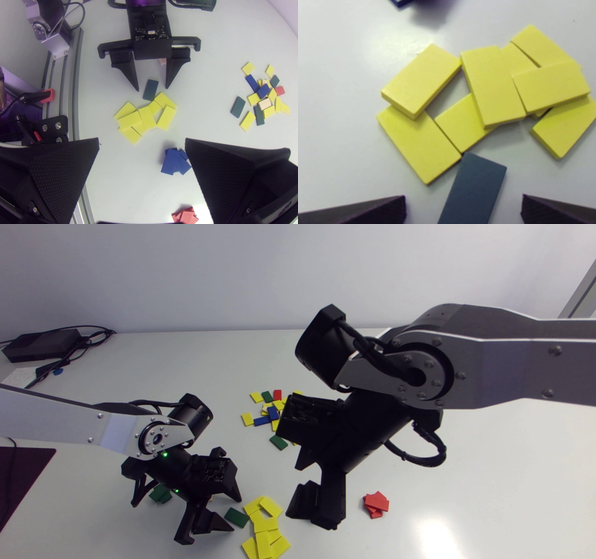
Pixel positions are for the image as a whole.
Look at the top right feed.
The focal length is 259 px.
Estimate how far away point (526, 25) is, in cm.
15.1
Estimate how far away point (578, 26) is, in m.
0.155
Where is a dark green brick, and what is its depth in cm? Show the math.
Location: (470, 201)
Edges: (449, 194), (492, 210)
Size in the image = √((492 − 449)² + (210 − 194)²) = 46 px
Real size ≈ 2.1 cm
Distance from the camera = focal length × real size / size in the image = 259 × 2.1 / 46 = 11.8 cm
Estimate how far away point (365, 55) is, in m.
0.137
